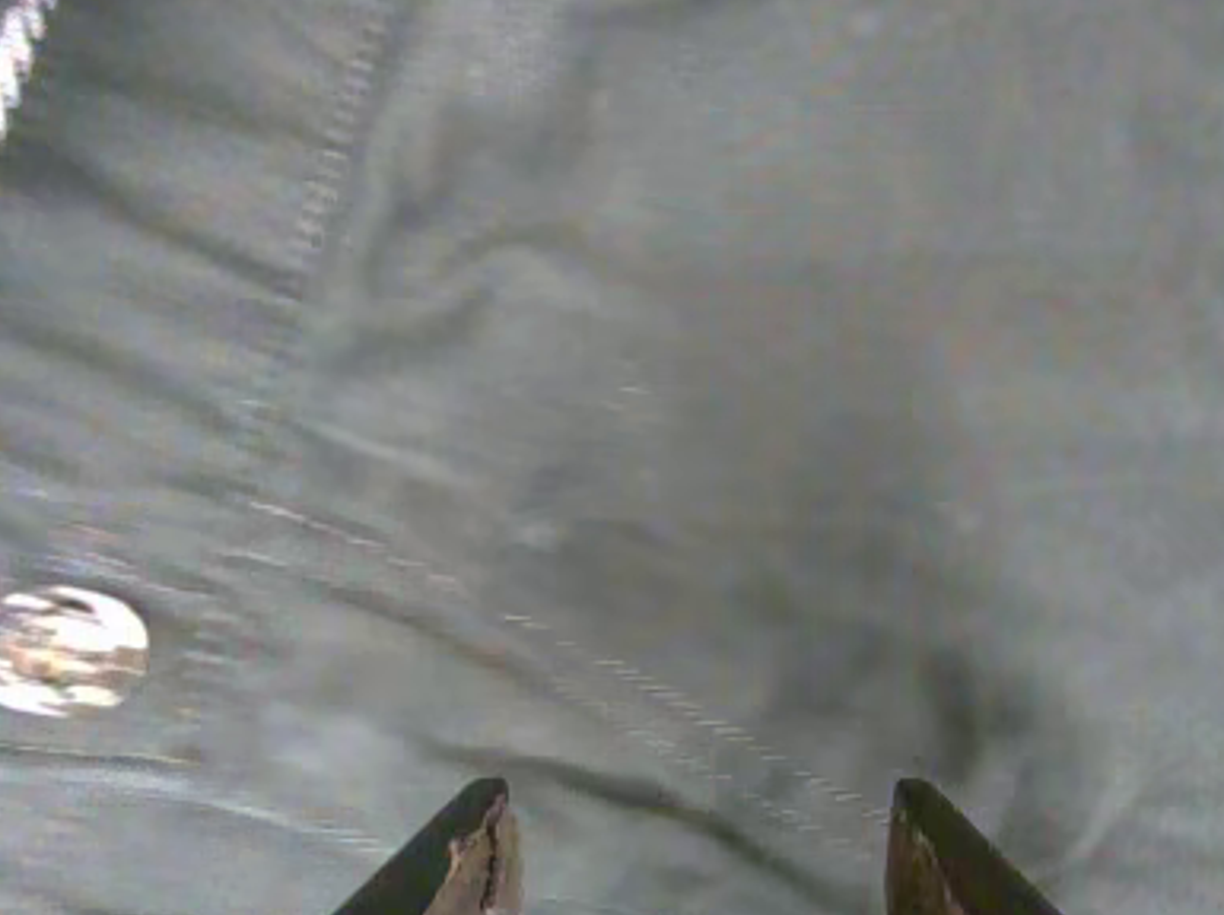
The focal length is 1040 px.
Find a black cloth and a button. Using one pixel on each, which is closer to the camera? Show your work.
Black cloth: pixel (761, 351), depth ≈ 17.0 cm
Button: pixel (61, 643), depth ≈ 13.4 cm
Comparison: 13.4 < 17.0
Closer to the camera: button
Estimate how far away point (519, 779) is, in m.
0.158
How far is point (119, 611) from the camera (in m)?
0.137
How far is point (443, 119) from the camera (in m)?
0.149
